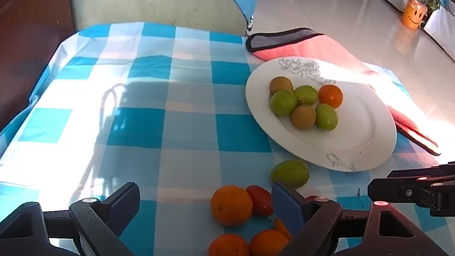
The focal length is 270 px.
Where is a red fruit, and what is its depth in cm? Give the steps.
Position in the image: (260, 199)
Edge pixels: (256, 185), (264, 217)
Size in pixels = sqrt((264 - 256)^2 + (217 - 185)^2) = 33 px
True size: about 2.8 cm
Distance = focal length * true size / size in pixels = 270 * 2.8 / 33 = 22.9 cm
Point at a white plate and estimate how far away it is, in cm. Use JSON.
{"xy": [362, 131], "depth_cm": 29.8}
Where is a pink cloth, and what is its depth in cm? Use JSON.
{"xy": [325, 51], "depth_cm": 40.0}
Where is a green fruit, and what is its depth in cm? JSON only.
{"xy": [290, 173], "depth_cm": 23.1}
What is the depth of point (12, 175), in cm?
21.9
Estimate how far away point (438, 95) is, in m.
1.09
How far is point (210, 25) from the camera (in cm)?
44.7
